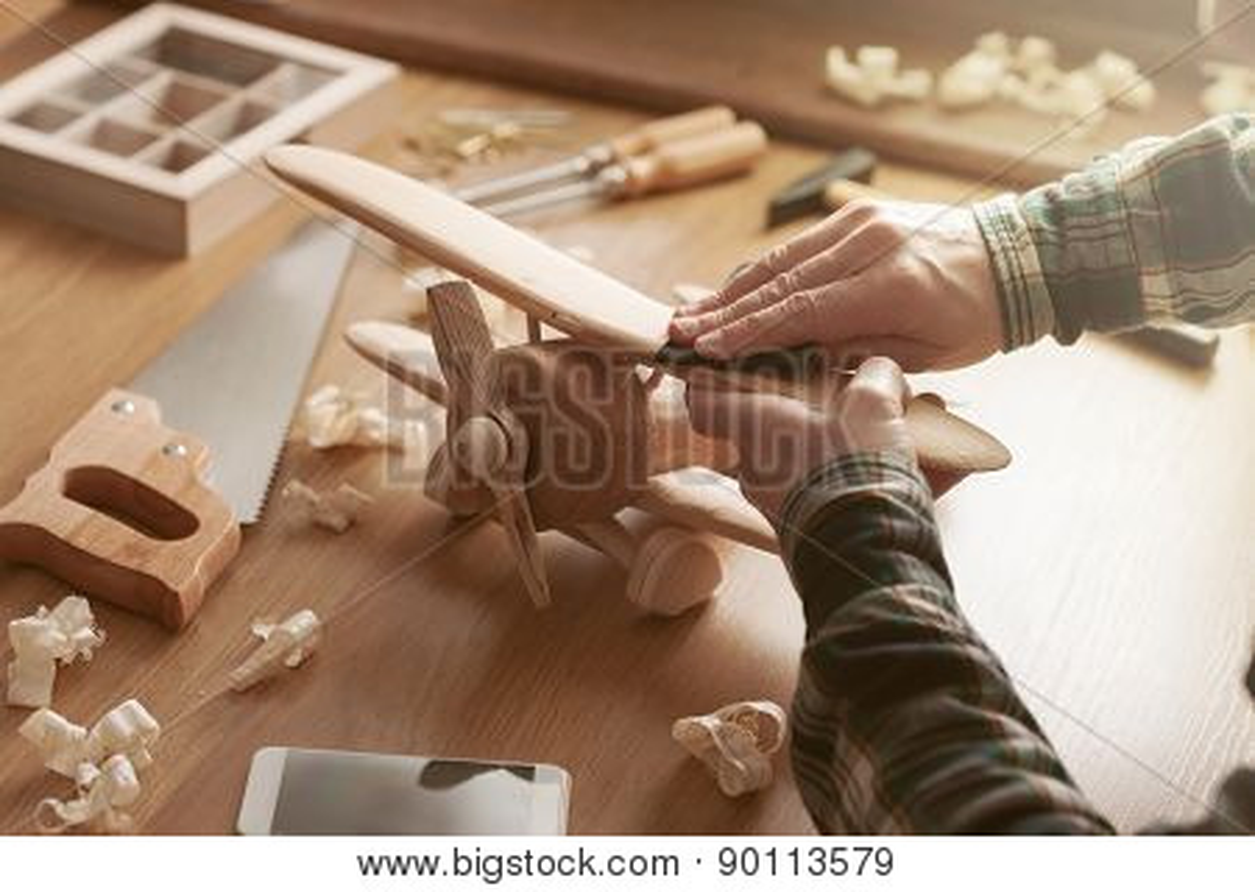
Q: camera to point (676, 570) distance pls
Give it in centimeters.
A: It's 111.6 centimeters away.
Q: Estimate depth: the wooden toy airplane. Give it in centimeters.
A: 109.6 centimeters from the camera.
Q: How far off is the wooden toy airplane located at (567, 391) from the smartphone located at (400, 795), in centimeters?
A: Roughly 19.4 centimeters.
